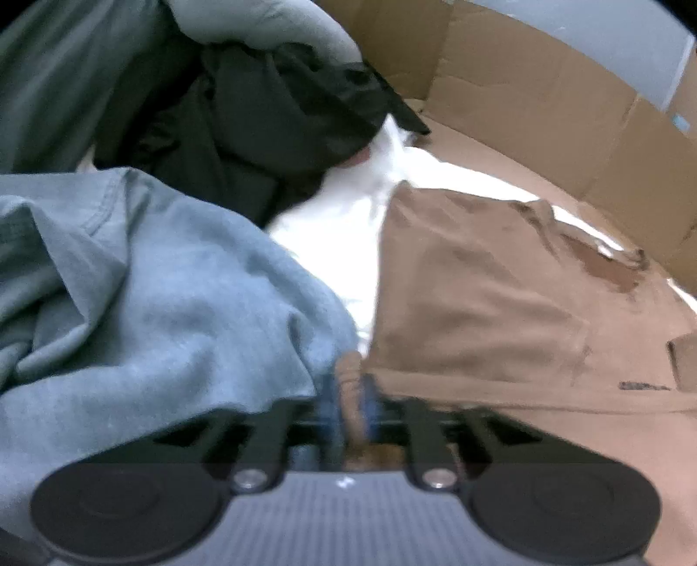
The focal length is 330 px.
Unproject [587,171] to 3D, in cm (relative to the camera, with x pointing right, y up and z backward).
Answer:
(36.5, 20.1, -35.3)

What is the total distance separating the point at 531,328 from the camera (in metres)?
0.210

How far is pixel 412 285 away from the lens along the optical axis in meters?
0.207

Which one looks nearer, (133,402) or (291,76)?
(133,402)

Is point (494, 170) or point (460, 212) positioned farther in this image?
point (494, 170)

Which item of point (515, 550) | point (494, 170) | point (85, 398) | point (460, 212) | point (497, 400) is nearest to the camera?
point (515, 550)

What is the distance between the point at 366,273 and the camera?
21.5cm

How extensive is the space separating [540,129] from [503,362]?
1.256 ft

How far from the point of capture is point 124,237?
168 mm

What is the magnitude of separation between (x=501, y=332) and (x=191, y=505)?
0.208 meters

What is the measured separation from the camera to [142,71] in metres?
0.189

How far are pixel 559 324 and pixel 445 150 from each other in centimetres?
28.7

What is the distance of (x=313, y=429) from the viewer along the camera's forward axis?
9.3 centimetres

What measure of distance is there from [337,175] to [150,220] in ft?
0.487

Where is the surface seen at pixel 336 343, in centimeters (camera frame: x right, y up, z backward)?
(-0.4, -1.9, -16.4)

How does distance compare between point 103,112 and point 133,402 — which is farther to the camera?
point 103,112

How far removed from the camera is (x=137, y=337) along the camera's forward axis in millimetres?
145

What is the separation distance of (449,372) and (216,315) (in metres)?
0.137

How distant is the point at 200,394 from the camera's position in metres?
0.142

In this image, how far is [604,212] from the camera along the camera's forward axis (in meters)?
0.373

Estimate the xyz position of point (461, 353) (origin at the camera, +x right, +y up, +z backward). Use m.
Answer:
(0.073, -0.030, -0.191)

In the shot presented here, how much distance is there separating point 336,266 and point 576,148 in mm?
422

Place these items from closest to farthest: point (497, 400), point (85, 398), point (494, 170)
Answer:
point (85, 398)
point (497, 400)
point (494, 170)
